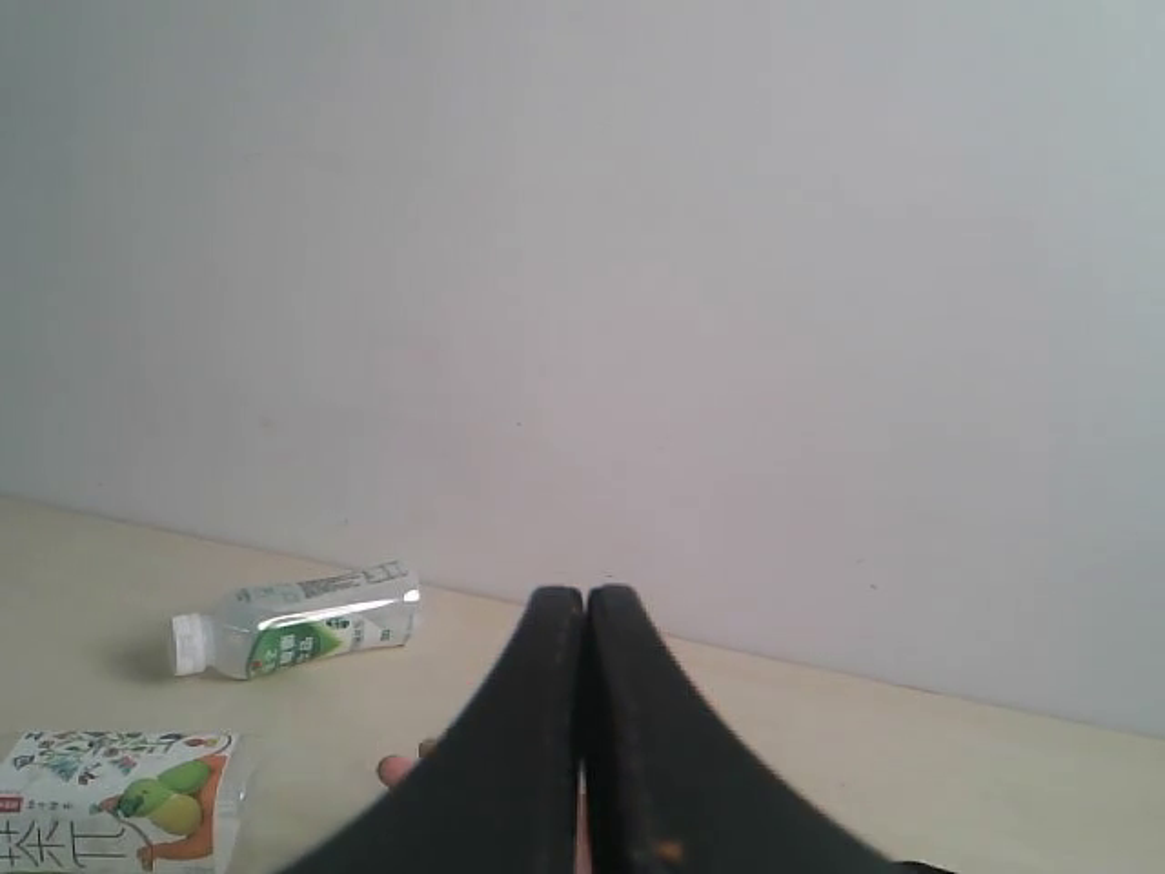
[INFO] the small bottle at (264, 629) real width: 5.7 cm
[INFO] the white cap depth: 61.8 cm
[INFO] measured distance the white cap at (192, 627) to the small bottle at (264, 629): 4.7 cm
